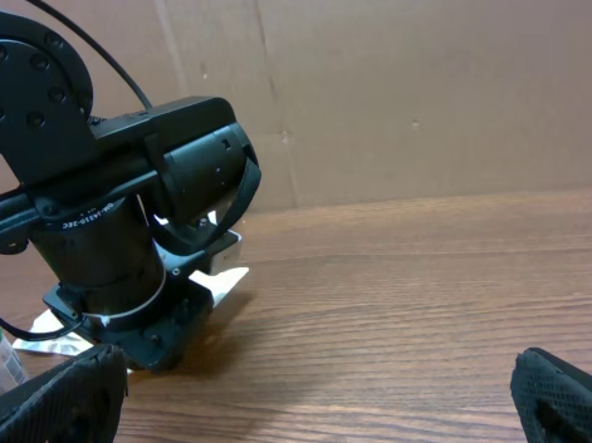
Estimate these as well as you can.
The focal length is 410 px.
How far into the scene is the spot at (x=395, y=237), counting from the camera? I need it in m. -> The depth is 0.523 m.
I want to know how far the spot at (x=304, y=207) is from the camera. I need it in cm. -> The spot at (x=304, y=207) sits about 66.6 cm away.
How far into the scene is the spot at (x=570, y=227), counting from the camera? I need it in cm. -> Close to 46.8 cm.
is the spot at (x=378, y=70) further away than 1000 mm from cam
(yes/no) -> no
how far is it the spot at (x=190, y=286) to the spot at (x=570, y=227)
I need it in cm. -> Around 44.0 cm, point to point.
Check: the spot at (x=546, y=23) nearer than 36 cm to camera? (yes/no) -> no
